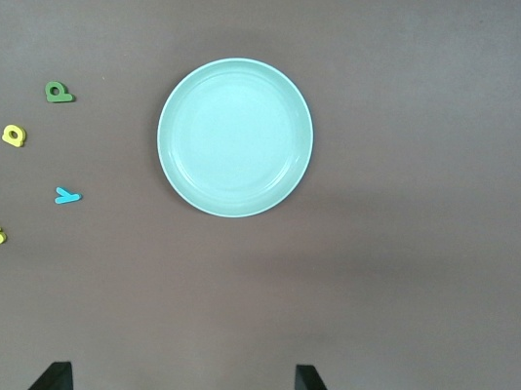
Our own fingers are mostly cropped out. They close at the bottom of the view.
the blue plate @ (236, 129) vertical offset from gripper line, end-effector frame: 160 mm up.
the blue plate @ (236, 129) lateral side vs the fingertips: Right.
forward reach from the fingertips to the blue plate @ (236, 129): 352 mm.
